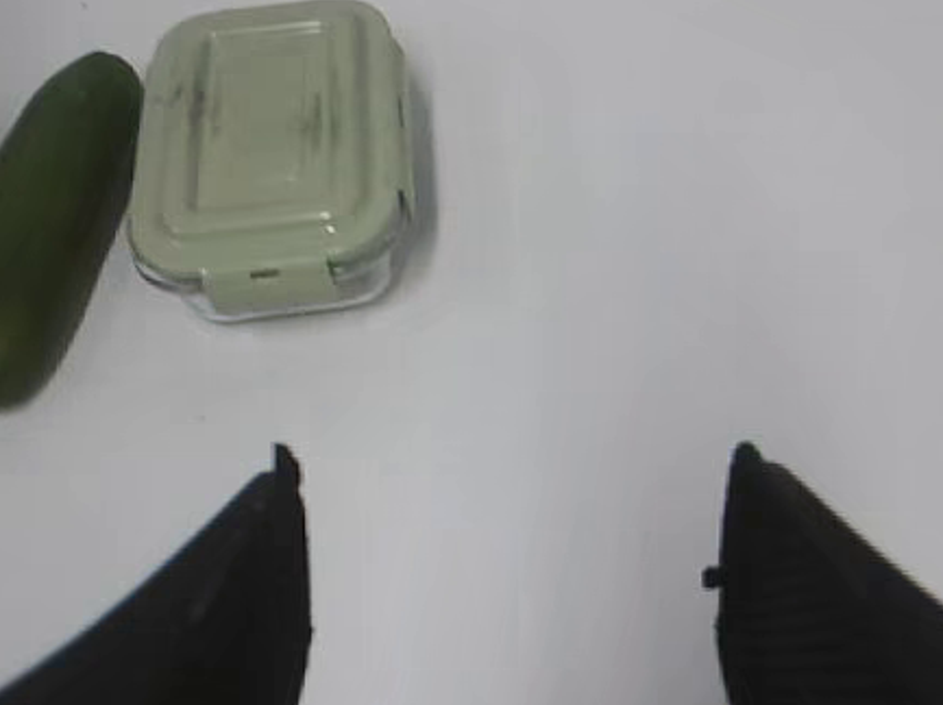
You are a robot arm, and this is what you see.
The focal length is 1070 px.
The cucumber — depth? It's 44 centimeters away.
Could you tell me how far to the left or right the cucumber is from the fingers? Around 18 centimeters to the left.
